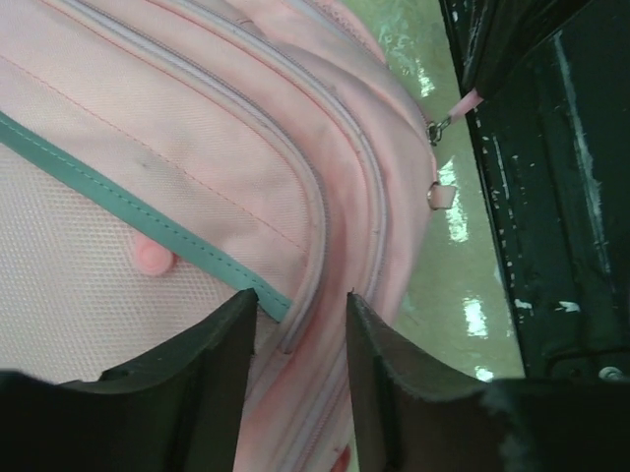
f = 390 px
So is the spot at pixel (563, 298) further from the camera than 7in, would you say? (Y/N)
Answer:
Y
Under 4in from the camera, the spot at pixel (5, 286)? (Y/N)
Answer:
N
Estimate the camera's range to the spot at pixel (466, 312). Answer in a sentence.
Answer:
The depth of the spot at pixel (466, 312) is 10.7in.
